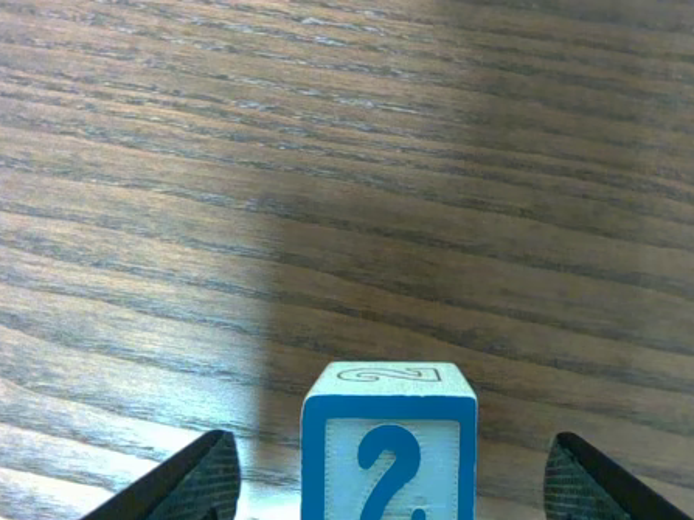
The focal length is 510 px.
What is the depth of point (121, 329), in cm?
11.6
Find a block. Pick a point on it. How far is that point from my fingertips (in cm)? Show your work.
Where the fingertips would meet: at (382, 458), depth ≈ 9.5 cm
Block: at (388, 413), depth ≈ 8.4 cm
Ahead = object depth - fingertip depth = 8.4 - 9.5 = -1.1 cm
Right of the fingertips ≈ 0.1 cm
Down from the fingertips ≈ -1.2 cm
Total distance = √(ahead² + right² + down²) = √((-1.1)² + 0.1² + (-1.2)²) = 1.6 cm
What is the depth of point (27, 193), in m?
0.116
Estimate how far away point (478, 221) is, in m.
0.115
